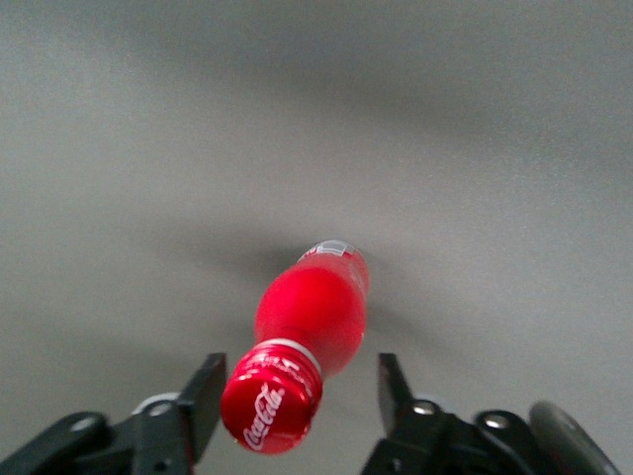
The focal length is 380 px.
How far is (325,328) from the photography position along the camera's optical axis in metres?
0.143

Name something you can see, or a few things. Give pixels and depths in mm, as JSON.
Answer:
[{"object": "coke bottle", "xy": [273, 395], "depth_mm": 101}]

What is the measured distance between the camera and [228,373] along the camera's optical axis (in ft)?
0.955

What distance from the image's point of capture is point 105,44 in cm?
28.0

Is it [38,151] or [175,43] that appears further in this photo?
[38,151]

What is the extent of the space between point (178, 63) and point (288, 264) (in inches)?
6.56

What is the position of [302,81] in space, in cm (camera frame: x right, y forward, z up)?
(-1.3, 26.6, 11.0)

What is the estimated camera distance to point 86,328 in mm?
305

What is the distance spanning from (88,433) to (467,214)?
240 millimetres

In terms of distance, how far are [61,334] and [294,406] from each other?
0.293 metres

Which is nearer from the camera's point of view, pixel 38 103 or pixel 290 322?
pixel 290 322

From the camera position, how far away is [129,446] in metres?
0.091

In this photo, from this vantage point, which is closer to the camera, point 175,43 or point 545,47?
point 545,47

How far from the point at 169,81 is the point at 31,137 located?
0.122m

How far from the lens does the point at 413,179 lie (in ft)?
0.867

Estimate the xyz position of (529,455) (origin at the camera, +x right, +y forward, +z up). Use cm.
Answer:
(4.5, 8.2, -4.7)

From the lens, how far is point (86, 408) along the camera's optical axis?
311 mm

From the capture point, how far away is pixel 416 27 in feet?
0.831
